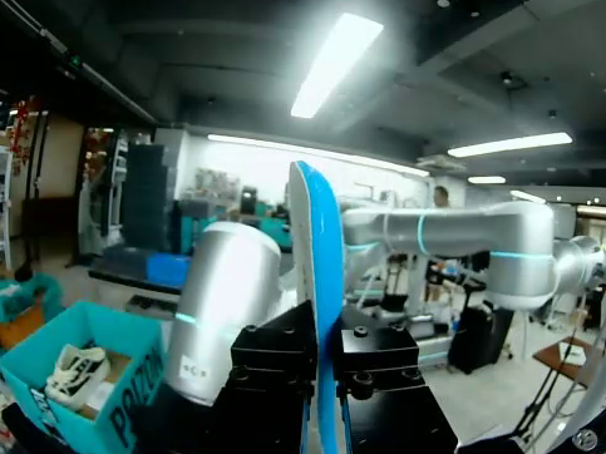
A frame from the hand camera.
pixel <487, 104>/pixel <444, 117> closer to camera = pixel <487, 104>
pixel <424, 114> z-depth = 3.49 m
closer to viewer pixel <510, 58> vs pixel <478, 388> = pixel <478, 388>
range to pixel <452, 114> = 3.22 m
